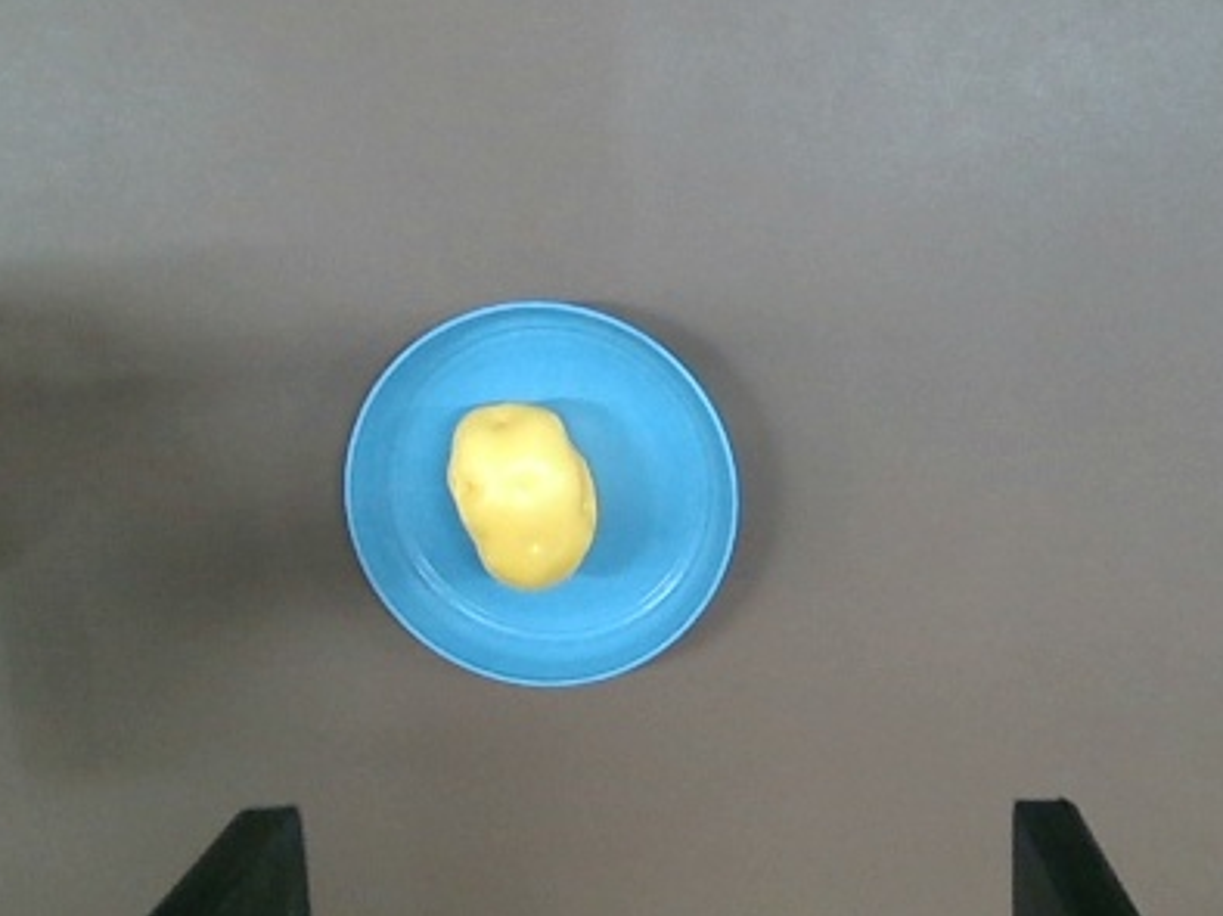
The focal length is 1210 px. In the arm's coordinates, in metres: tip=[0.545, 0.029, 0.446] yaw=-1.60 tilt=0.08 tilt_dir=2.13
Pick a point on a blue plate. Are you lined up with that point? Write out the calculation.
Blue plate: at (672, 538)
Where the gripper would land: (767, 365)
Gap right in the picture ~ -0.048 m
Gap up in the picture ~ -0.086 m
Picture right, in the arm's axes = (cos(yaw), sin(yaw)) = (cos(-1.60), sin(-1.60)) = (-0.029, -1.000)
Picture up, in the arm's axes = (-sin(yaw), cos(yaw)) = (1.000, -0.029)
Move = gap right * picture right + gap up * picture up = -0.048 * (-0.029, -1.000) + (-0.086) * (1.000, -0.029) = (-0.085, 0.050) m
Target = tip + move = (0.545, 0.029) + (-0.085, 0.050) = (0.460, 0.079) m
Length of the move = sqrt((-0.085)**2 + 0.050**2) = 0.099 m
Lined up (within 0.02 m)? 0.099 >= 0.02, so no
